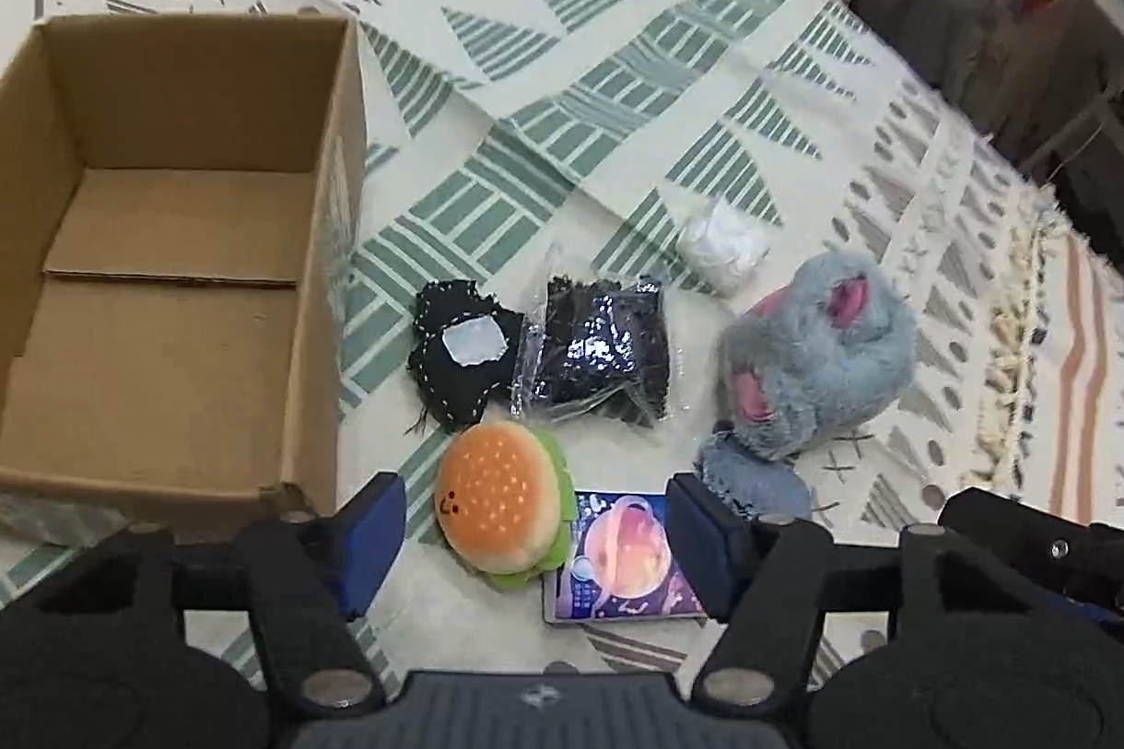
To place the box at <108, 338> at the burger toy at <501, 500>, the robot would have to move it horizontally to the right in the image.
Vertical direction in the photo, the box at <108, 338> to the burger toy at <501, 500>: down.
